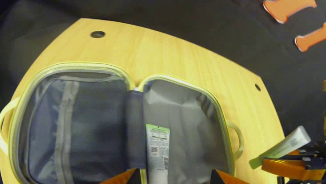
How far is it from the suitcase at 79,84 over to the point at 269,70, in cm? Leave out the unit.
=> 93.7
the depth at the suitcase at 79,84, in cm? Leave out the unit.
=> 29.9
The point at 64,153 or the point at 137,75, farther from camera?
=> point at 137,75
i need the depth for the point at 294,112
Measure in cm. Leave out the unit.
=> 77.6
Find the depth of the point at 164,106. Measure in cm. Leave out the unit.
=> 37.2
